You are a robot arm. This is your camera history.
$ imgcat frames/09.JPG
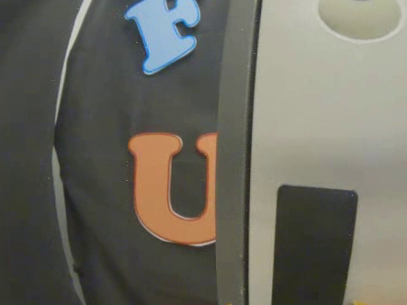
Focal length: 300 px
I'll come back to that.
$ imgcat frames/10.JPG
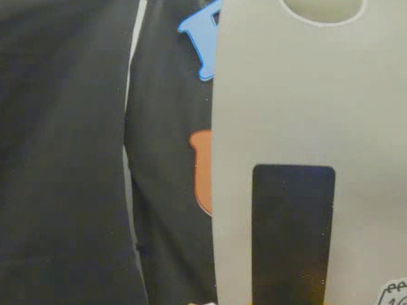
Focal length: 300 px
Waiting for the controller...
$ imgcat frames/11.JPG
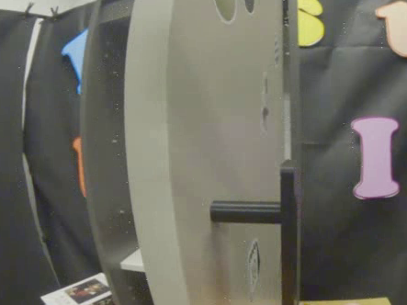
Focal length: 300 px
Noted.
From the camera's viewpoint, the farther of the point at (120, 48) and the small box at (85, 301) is the small box at (85, 301).
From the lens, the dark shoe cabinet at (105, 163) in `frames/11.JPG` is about 595 millimetres away.
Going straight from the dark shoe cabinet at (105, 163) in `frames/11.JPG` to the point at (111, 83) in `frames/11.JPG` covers 184 millimetres.
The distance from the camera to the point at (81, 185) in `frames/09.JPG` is 989 millimetres.
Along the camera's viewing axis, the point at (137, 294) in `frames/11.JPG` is 620 millimetres out.
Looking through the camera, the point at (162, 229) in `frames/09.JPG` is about 847 millimetres away.
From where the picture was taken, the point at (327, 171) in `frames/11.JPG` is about 926 millimetres away.
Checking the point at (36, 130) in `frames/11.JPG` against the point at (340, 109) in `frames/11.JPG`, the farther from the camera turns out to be the point at (36, 130) in `frames/11.JPG`.
